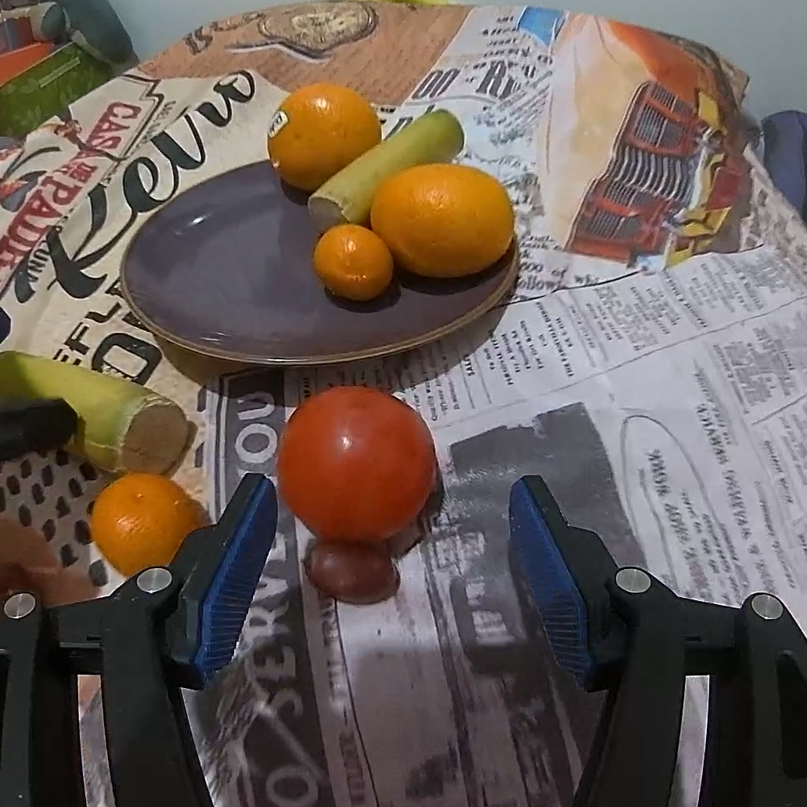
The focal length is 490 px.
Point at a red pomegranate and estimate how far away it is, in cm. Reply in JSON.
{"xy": [358, 465], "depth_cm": 12.9}
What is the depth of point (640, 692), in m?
0.05
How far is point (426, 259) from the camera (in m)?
0.20
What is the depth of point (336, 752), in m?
0.11
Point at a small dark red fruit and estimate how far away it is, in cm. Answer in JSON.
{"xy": [354, 571], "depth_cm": 13.6}
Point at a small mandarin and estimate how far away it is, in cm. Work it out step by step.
Pixel: (354, 261)
Endpoints: (336, 228), (372, 300)
Size in the image = sqrt((372 - 336)^2 + (300 - 228)^2) = 80 px
Physical size: about 3.4 cm
Distance from the camera = focal length * physical size / size in the image = 490 * 3.4 / 80 = 20.8 cm
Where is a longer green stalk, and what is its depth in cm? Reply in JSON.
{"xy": [91, 410], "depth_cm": 15.1}
